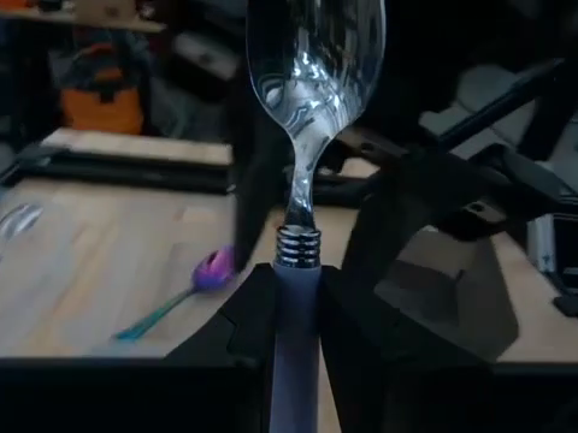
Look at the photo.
Order the lilac-handled silver spoon at pixel (304, 84) and pixel (460, 162) by distance to the camera: which is closest?
A. pixel (460, 162)
B. the lilac-handled silver spoon at pixel (304, 84)
B
Order pixel (119, 101) and pixel (426, 298) by distance to the camera: which is closest?
A. pixel (426, 298)
B. pixel (119, 101)
A
Order pixel (136, 46) and pixel (360, 212) by distance to the camera: which is closest?
A. pixel (136, 46)
B. pixel (360, 212)
B
